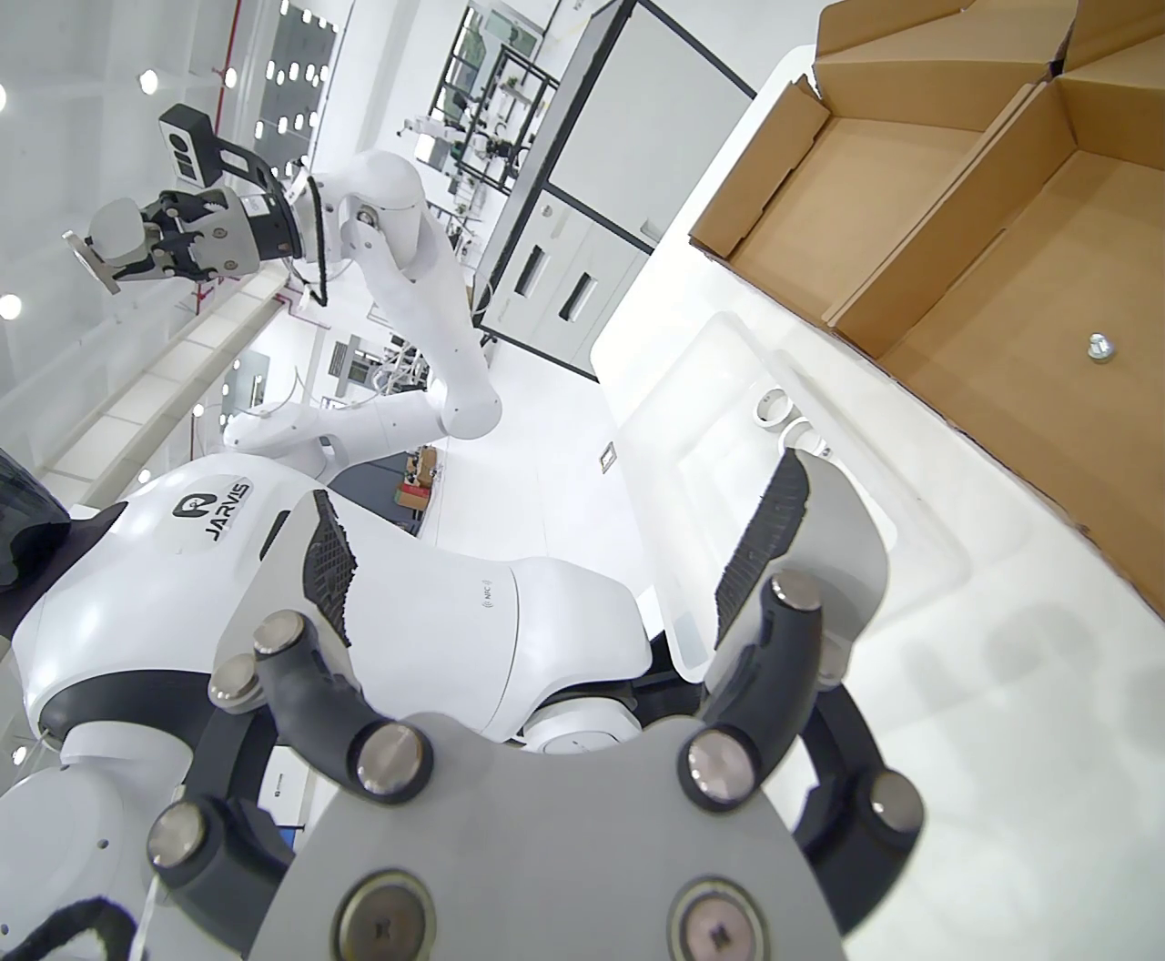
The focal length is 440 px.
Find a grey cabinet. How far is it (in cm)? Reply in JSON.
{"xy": [566, 264], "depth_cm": 101.7}
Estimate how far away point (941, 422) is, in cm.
31.0
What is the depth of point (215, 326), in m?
5.215
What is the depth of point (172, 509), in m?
0.386
